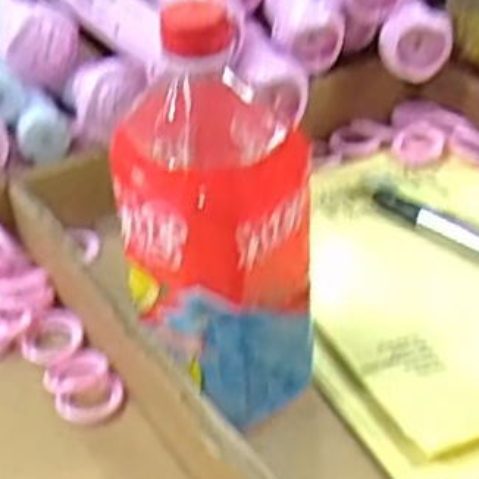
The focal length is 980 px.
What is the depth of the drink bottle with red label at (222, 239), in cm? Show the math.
Opposite edges: (222, 5), (230, 425)
Actual size ≈ 20.4 cm
Size in the image = √((230 − 222)² + (425 − 5)²) = 420 px
Distance = focal length × actual size / size in the image = 980 × 20.4 / 420 = 47.6 cm
